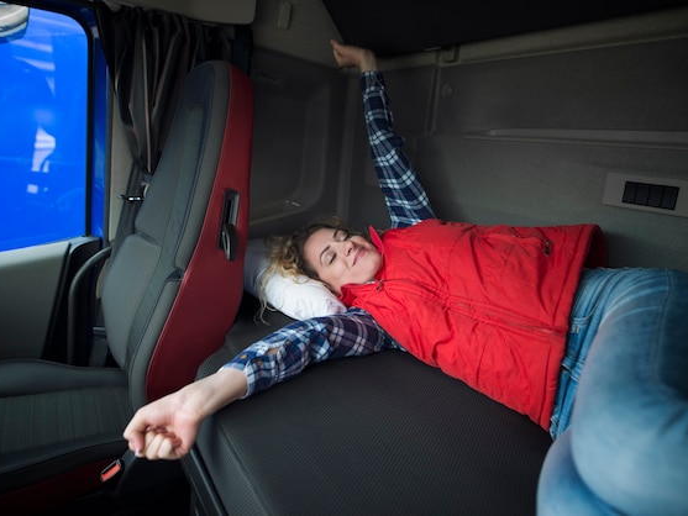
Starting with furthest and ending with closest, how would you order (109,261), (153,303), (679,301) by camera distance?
(109,261), (153,303), (679,301)

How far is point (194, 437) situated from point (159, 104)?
1.28 m

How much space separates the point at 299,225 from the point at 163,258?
3.60 feet

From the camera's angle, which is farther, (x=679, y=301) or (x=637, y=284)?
(x=637, y=284)

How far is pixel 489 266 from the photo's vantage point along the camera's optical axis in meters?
1.27

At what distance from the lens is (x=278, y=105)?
2.11 meters

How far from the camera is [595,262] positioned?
55.8 inches

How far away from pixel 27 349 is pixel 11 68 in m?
1.04

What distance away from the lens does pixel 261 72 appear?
1952 millimetres

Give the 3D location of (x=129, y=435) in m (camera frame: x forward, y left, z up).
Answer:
(0.86, 0.42, -0.35)

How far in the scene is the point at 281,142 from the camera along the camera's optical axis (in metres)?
2.19

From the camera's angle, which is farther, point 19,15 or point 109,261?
point 109,261

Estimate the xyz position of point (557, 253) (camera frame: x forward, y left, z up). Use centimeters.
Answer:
(124, -59, 1)

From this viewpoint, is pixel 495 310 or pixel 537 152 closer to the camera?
pixel 495 310

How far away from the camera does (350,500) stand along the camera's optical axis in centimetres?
80

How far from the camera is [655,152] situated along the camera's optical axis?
54.0 inches

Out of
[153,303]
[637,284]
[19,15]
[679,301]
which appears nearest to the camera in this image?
[679,301]

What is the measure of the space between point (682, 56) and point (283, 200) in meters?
1.66

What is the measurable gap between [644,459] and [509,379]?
516 millimetres

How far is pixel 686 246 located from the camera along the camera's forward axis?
135 centimetres

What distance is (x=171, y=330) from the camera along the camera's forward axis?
1243 mm

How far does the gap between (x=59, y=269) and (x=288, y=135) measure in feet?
3.86

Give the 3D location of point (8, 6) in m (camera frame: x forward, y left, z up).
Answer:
(1.47, 1.14, 0.85)
